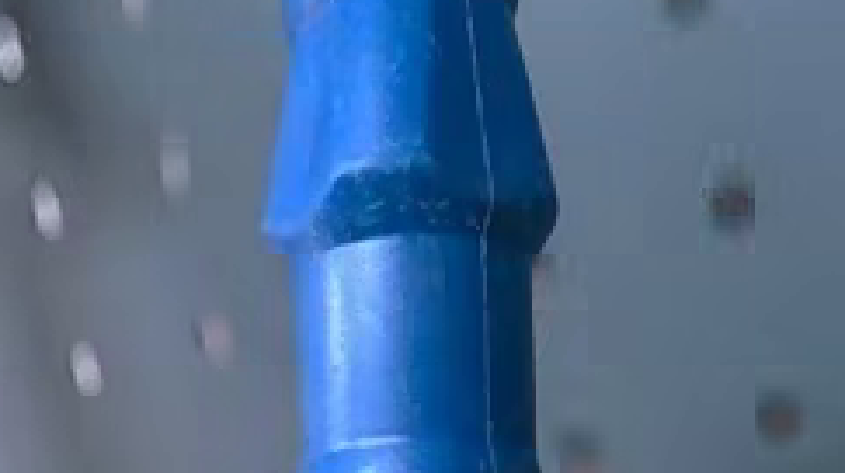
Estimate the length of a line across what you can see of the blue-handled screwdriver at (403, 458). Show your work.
Real size ≈ 1.6 cm
Opposite edges: (300, 460), (536, 457)
Apparent size = √((536 − 300)² + (460 − 457)²) = 236 px
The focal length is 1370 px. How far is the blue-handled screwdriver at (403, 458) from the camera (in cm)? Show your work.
Distance from the camera = focal length × real size / apparent size = 1370 × 1.6 / 236 = 9.3 cm
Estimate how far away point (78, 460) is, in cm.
21.6
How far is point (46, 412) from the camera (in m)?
0.218
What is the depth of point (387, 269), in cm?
9.5
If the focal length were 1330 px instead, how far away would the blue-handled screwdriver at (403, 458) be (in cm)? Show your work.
Distance from the camera = focal length × real size / apparent size = 1330 × 1.6 / 236 = 9.0 cm
